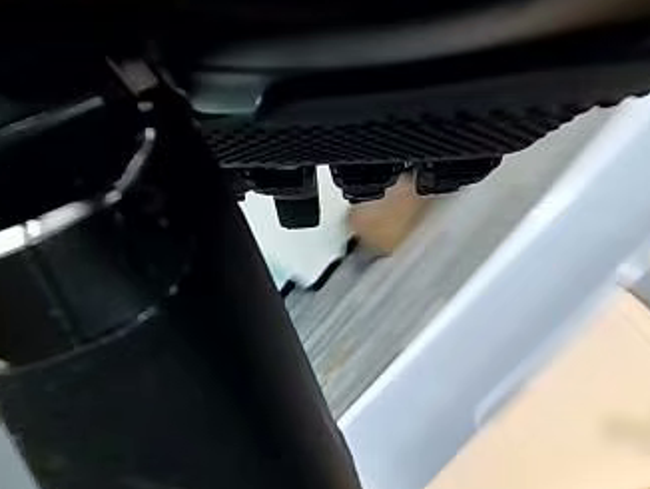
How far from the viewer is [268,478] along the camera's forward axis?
0.207 feet

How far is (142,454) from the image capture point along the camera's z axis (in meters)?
0.058

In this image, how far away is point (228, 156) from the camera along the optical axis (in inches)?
2.95

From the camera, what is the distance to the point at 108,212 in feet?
0.178

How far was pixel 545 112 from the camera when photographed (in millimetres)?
69

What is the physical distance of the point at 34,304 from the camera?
54mm

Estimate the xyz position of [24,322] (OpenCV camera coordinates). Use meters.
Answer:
(-0.028, 0.007, 0.055)

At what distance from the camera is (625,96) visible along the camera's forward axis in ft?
0.216

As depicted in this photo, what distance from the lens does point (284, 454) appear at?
0.065 m

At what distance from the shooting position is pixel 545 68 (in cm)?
5.9

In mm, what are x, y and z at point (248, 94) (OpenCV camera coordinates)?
(-7, -14, 59)

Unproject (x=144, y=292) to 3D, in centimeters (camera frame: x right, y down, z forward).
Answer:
(-1.7, 0.4, 5.5)
